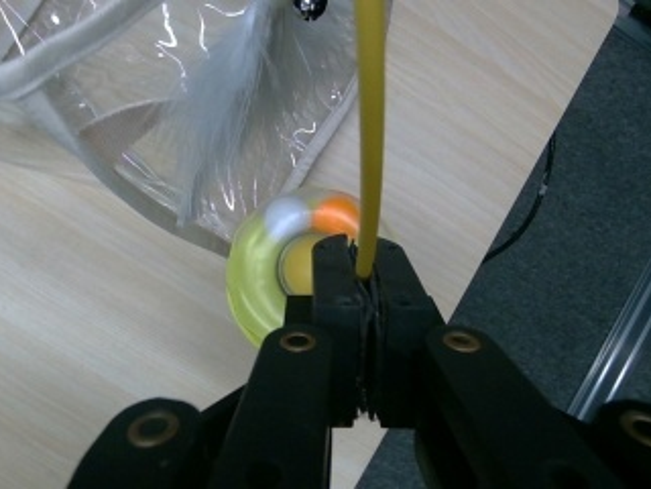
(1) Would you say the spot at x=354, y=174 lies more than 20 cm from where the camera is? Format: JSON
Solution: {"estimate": true}
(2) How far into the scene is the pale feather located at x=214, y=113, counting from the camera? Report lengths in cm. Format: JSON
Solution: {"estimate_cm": 33.5}
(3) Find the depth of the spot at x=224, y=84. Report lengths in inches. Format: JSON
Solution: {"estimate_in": 13.3}
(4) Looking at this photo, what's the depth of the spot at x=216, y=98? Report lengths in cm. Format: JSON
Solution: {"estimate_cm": 33.6}
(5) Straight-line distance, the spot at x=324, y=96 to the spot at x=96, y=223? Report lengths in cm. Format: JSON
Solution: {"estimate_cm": 19.6}
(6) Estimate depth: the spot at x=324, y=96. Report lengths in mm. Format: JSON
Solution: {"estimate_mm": 343}
